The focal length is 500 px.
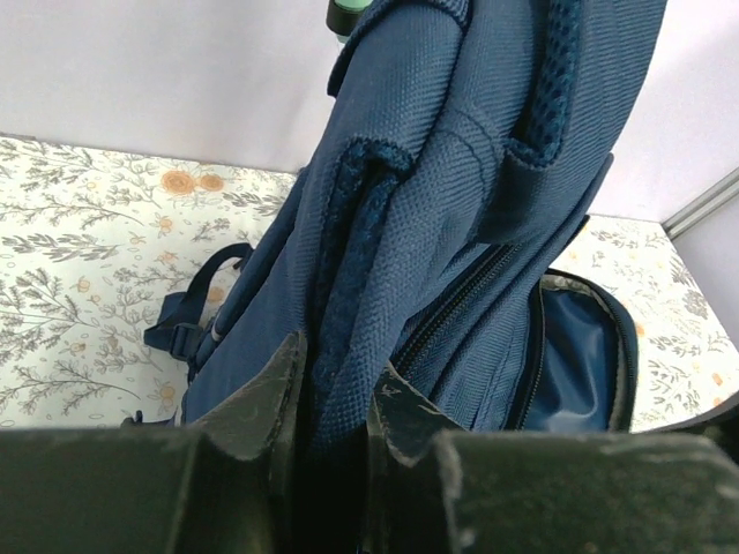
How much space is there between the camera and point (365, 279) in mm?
97

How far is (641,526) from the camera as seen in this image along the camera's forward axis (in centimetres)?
3.1

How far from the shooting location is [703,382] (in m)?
0.756

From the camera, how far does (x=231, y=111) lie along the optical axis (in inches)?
22.54

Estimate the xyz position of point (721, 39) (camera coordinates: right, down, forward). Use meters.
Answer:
(0.421, -0.285, 0.618)

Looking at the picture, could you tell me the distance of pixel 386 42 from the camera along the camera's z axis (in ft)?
0.346

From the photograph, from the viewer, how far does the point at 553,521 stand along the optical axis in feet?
0.102

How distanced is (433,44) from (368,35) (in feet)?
0.053

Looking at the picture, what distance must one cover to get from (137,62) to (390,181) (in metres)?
0.512

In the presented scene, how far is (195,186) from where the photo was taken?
60.3 centimetres

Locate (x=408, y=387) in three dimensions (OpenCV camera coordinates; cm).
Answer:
(0.8, 2.2, 9.9)

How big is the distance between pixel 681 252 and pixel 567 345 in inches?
31.81

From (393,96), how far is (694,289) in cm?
96.9

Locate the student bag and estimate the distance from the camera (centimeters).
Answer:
[450, 173], 10.2 centimeters

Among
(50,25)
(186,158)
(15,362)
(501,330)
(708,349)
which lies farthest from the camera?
(708,349)

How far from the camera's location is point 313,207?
102mm

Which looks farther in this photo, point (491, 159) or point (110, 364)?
point (110, 364)

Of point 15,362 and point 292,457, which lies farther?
point 15,362
